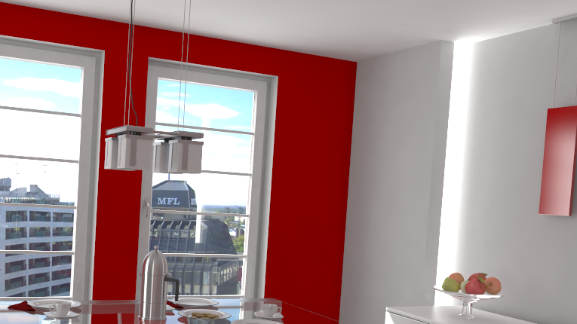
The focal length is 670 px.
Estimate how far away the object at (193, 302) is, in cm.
300.3
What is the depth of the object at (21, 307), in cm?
268.0
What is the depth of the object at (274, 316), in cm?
278.8
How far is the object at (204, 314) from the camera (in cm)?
271.0
